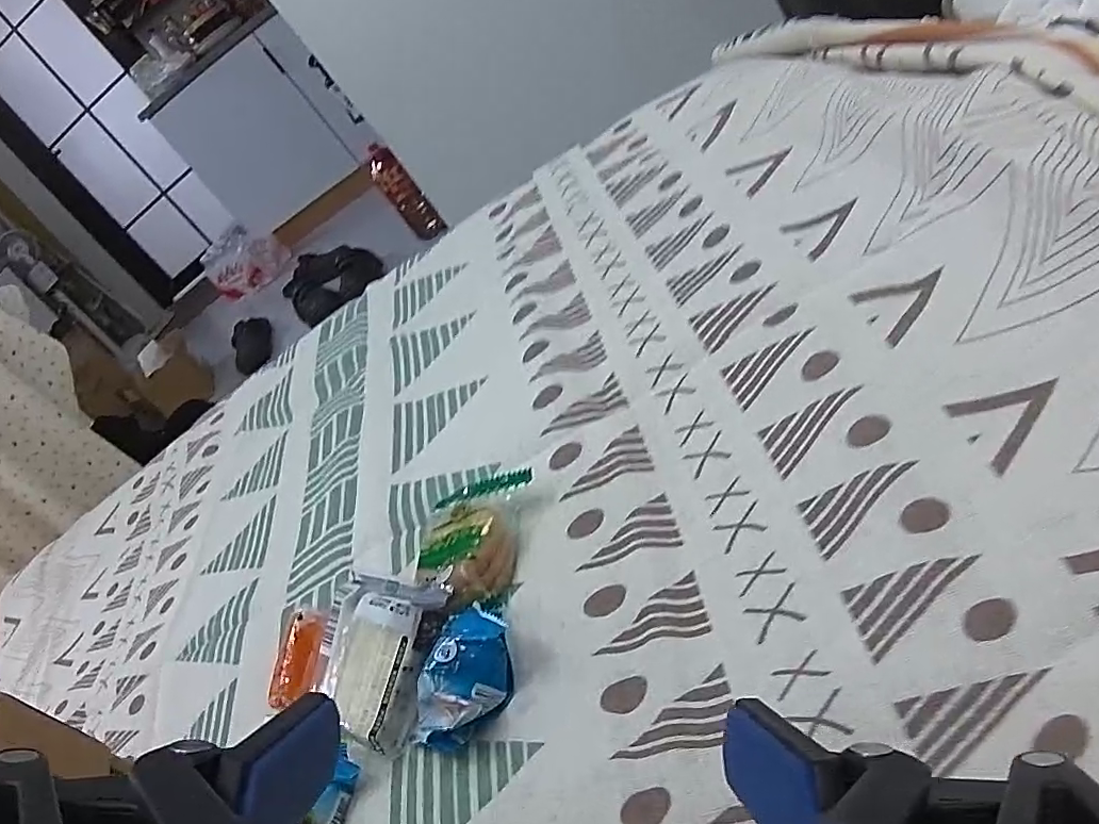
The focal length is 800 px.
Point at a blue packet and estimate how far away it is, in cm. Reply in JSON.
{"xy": [466, 672], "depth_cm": 28.8}
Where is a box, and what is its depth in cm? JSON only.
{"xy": [5, 725], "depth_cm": 33.0}
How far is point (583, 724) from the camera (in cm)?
27.2
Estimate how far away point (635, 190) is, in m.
0.495
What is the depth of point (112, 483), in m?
1.054
